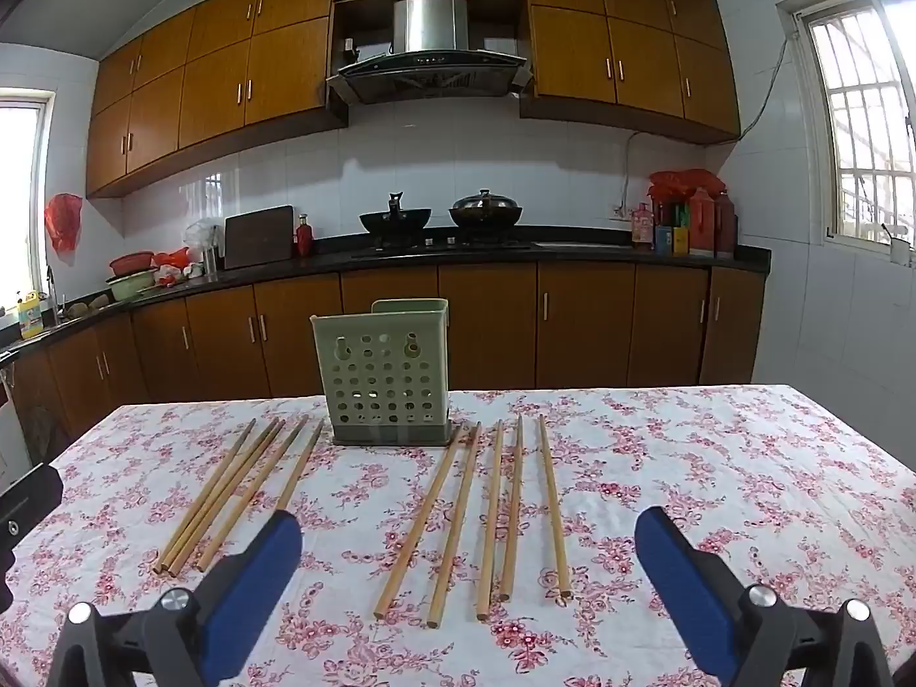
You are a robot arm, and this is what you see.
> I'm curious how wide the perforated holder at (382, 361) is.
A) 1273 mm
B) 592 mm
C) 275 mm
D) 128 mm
D
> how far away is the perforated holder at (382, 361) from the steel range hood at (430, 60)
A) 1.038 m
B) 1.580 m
B
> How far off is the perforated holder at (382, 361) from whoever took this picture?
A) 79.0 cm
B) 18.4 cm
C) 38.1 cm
C
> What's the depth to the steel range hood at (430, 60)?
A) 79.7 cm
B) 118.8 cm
B
